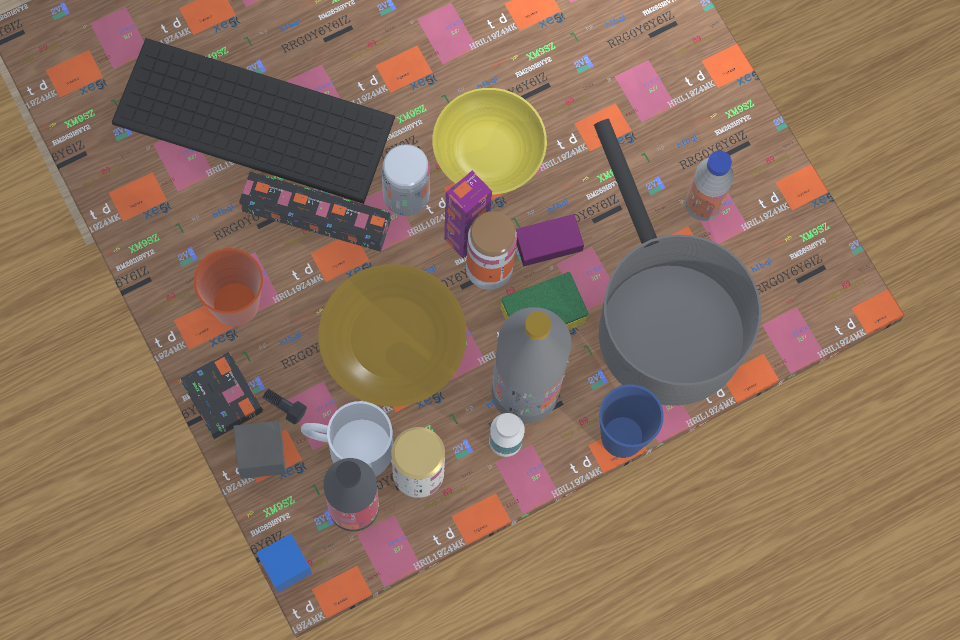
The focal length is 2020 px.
Prompt: Please report the distance between the lens and the bottle at (506, 434).
Response: approx. 8.3 feet

Prompt: Which has the lower depth value, the box at (315, 211) or point (878, 402)?
Response: the box at (315, 211)

Prompt: For this image, determine the depth of the bolt at (286, 406).
Response: approx. 8.5 feet

Prompt: I'm wondering how far the box at (315, 211) is from the bottle at (506, 434).
Response: approx. 1.3 feet

